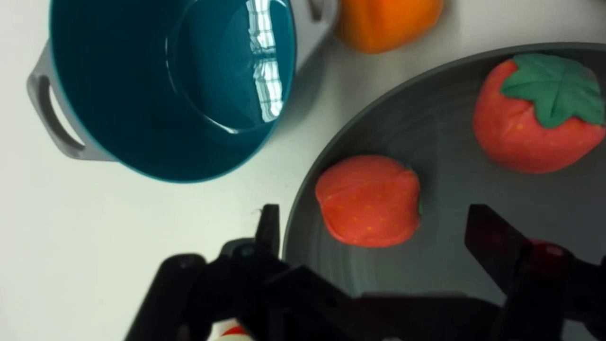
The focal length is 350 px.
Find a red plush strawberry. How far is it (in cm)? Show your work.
Pixel: (369, 201)
Edge pixels: (317, 201), (418, 201)
Span in the image = 418 − 317 = 101 px
Real span ≈ 4.9 cm
Distance from the camera = focal length × real span / span in the image = 350 × 4.9 / 101 = 17.0 cm
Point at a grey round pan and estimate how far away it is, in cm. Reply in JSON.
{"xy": [441, 250], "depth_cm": 21.4}
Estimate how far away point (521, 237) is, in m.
0.127
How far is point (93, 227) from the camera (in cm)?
28.8
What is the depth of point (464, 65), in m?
0.157
